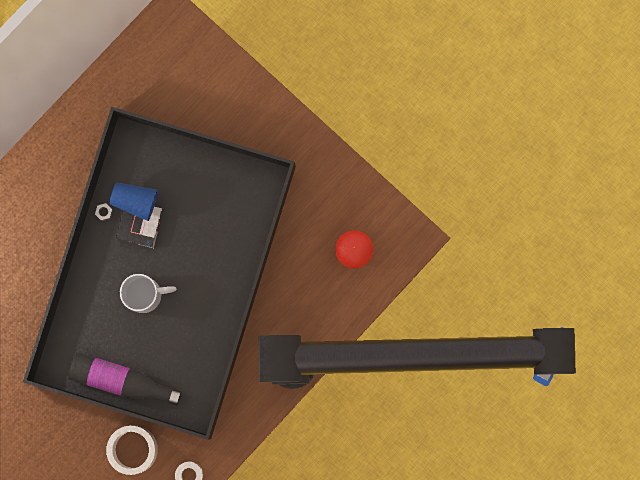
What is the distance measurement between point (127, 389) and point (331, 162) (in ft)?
2.101

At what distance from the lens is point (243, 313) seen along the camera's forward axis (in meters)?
3.437

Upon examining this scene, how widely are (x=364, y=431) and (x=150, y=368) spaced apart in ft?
2.887

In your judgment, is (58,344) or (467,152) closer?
(58,344)

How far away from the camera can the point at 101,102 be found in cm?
349.1

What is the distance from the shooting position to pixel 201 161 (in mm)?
3471

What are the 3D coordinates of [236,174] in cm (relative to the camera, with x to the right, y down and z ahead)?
(-17.7, -13.9, 346.7)

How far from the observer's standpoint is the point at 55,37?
3.166 m

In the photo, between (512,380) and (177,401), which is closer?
(177,401)

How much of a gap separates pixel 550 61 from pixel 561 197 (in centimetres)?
35.5

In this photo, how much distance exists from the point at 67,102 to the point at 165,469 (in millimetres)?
806

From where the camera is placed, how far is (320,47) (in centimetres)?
424.3

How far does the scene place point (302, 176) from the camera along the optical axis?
136.47 inches

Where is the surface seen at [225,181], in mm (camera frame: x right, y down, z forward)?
(-200, -124, 3466)

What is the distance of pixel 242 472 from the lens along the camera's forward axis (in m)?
4.139

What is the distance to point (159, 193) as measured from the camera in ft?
11.371
